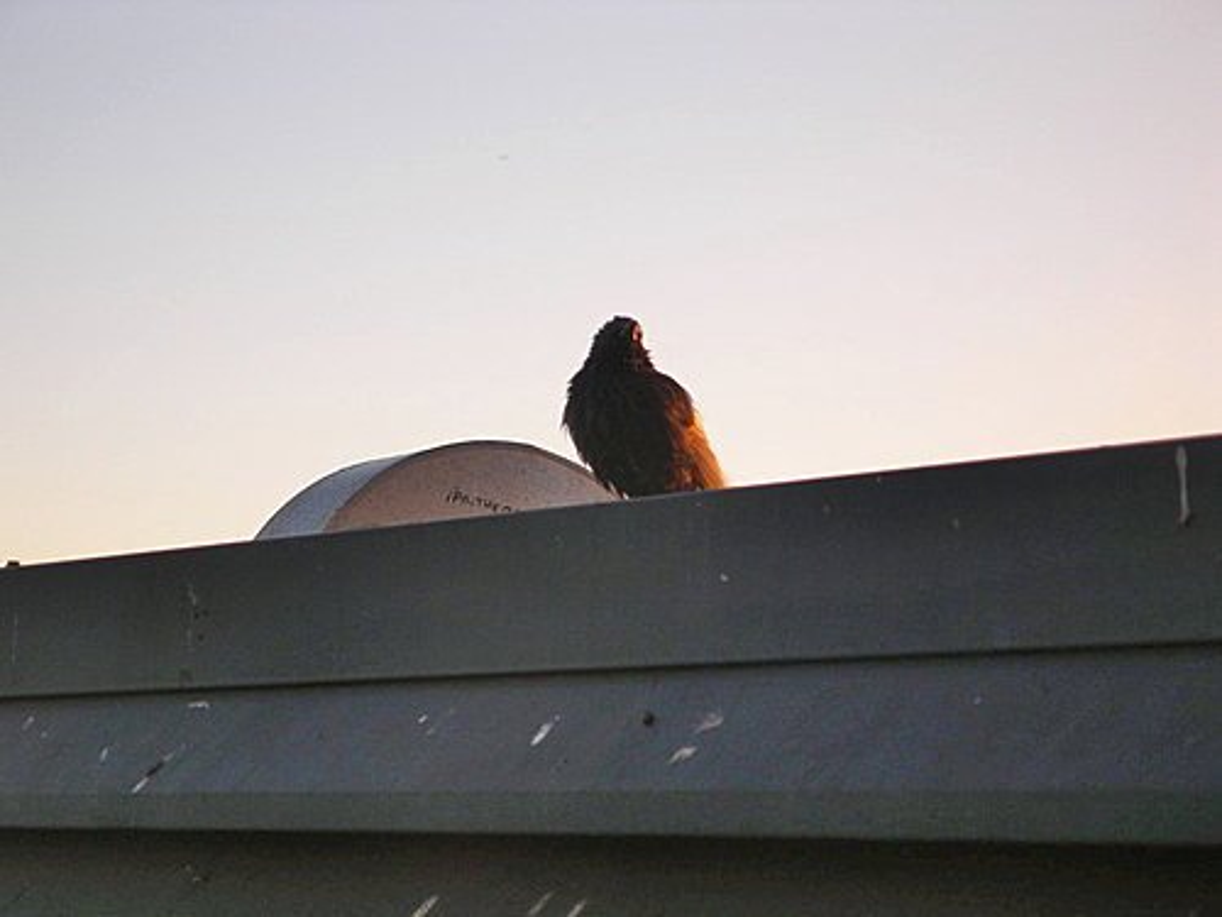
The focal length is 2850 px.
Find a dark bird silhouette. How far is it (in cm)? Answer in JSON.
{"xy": [636, 419], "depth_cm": 471.5}
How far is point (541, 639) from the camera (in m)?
2.499
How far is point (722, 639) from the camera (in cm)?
241.8
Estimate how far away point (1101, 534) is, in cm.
229.4
